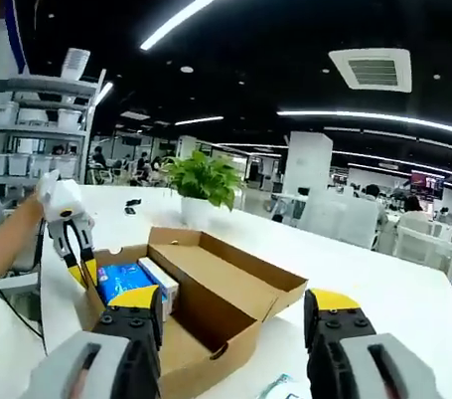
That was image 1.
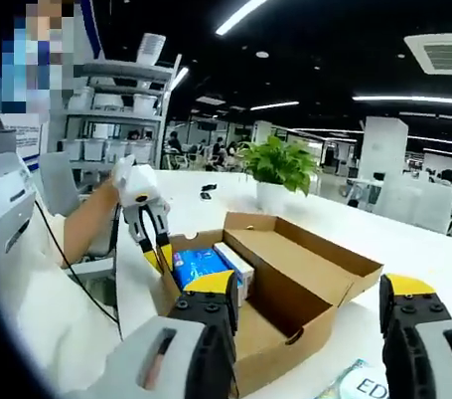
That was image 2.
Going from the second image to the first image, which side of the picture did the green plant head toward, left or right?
left

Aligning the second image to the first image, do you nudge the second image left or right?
left

